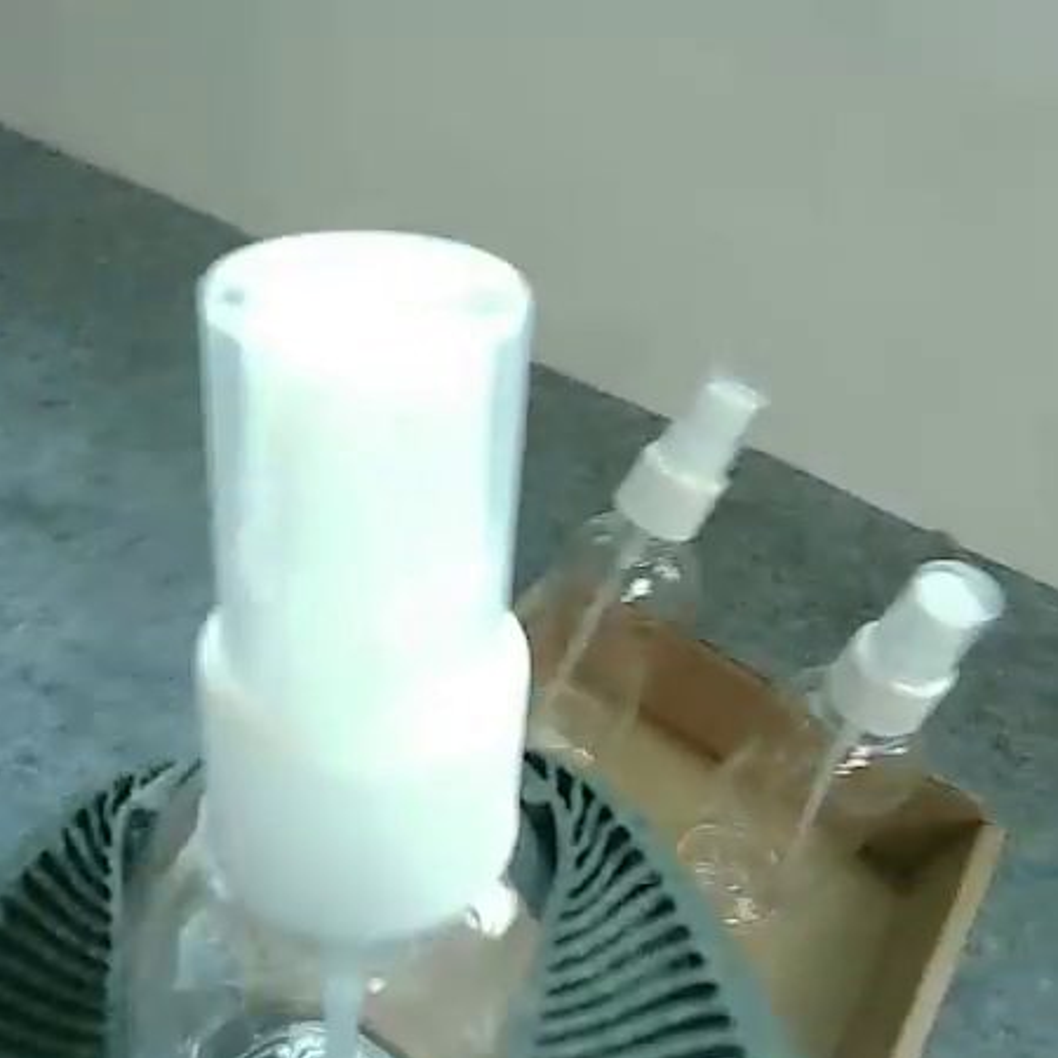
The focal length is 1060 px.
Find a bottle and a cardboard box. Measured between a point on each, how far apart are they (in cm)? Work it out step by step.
Bottle: at (835, 762), depth ≈ 25.8 cm
Cardboard box: at (856, 965), depth ≈ 31.0 cm
Gap across the image ≈ 7.4 cm
Depth gap = 31.0 - 25.8 = 5.2 cm
Distance = √(gap across the image² + depth gap²) = √(7.4² + 5.2²) = 9.0 cm
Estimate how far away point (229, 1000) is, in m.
0.096
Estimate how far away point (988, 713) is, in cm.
37.7
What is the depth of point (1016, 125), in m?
0.339
